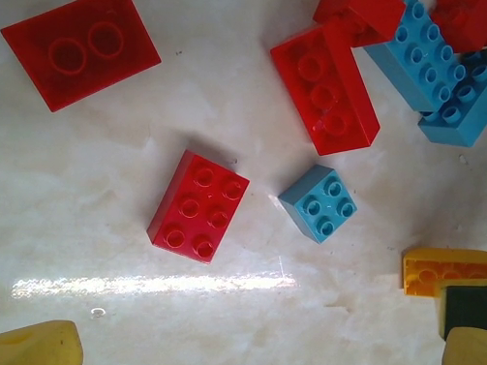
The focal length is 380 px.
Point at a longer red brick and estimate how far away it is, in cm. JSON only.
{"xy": [324, 87], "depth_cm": 19.0}
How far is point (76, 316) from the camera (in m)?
0.19
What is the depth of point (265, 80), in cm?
20.2
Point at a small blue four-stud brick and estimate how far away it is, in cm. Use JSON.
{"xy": [317, 202], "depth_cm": 20.8}
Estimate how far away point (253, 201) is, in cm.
21.7
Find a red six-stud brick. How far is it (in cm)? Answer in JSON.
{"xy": [199, 204], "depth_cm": 18.3}
